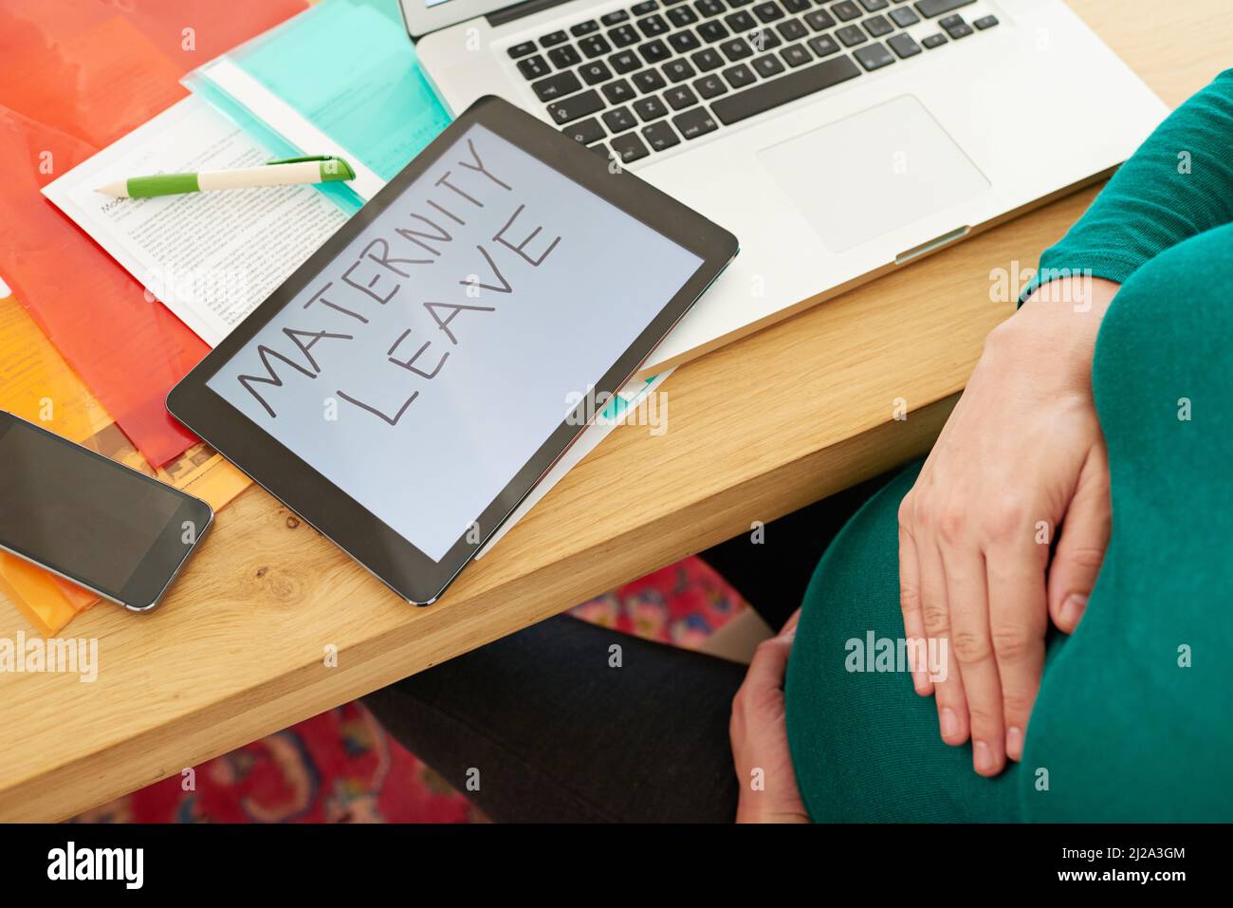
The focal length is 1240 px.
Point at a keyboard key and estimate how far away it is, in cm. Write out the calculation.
Pixel: (783, 89)
Edges: (714, 114), (855, 64)
Apparent size = √((855 − 714)² + (114 − 64)²) = 150 px
True size ≈ 8.7 cm
Distance from the camera = focal length × true size / apparent size = 1240 × 8.7 / 150 = 71.9 cm
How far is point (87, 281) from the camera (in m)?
0.675
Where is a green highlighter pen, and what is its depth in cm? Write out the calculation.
Pixel: (233, 179)
Edges: (98, 192), (352, 169)
Apparent size = √((352 − 98)² + (192 − 169)²) = 255 px
True size ≈ 14.2 cm
Distance from the camera = focal length × true size / apparent size = 1240 × 14.2 / 255 = 69.1 cm
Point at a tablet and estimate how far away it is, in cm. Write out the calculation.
Pixel: (452, 344)
Edges: (266, 488), (650, 186)
Apparent size = √((650 − 266)² + (488 − 186)²) = 489 px
True size ≈ 25.6 cm
Distance from the camera = focal length × true size / apparent size = 1240 × 25.6 / 489 = 64.9 cm
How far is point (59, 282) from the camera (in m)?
0.673
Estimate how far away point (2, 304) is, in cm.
66.6
